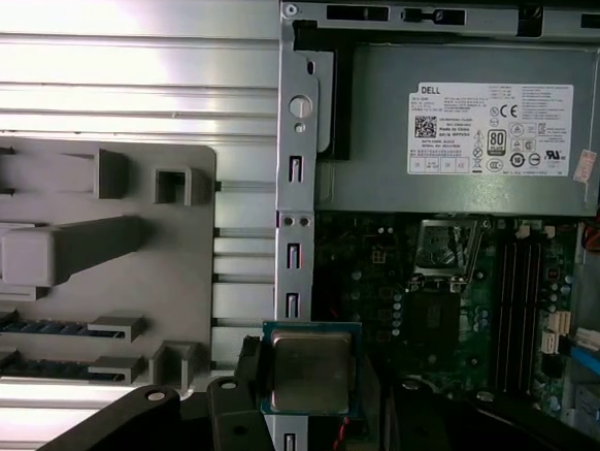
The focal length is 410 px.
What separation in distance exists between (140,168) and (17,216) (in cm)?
11.4

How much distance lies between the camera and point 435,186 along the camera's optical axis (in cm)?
19.4

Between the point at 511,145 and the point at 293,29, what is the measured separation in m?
0.115

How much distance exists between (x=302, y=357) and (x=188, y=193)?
0.617 ft

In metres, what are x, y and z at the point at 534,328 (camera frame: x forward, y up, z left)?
(0.343, -0.087, -0.197)

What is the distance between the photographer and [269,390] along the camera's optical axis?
0.156 m

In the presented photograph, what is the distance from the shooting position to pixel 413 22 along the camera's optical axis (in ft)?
0.585

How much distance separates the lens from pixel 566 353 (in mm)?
332

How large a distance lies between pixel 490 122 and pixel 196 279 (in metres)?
0.256

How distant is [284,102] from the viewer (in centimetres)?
17.5

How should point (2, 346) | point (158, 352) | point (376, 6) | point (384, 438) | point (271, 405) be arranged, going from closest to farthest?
1. point (384, 438)
2. point (271, 405)
3. point (376, 6)
4. point (158, 352)
5. point (2, 346)

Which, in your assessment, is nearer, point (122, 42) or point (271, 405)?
point (271, 405)

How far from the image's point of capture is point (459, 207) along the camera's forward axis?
0.196 m

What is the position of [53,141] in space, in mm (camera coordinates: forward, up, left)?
(338, 70, 208)

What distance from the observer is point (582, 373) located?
359mm

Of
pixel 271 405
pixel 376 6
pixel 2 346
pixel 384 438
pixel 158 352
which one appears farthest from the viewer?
pixel 2 346

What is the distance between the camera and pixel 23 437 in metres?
0.366

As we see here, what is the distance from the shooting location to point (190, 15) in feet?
1.100

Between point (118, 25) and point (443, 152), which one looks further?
point (118, 25)

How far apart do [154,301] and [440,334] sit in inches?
9.71

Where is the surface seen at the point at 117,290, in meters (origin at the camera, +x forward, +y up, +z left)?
(0.348, -0.056, 0.158)

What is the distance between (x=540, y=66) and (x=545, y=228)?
175 mm

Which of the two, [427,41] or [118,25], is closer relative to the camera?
[427,41]
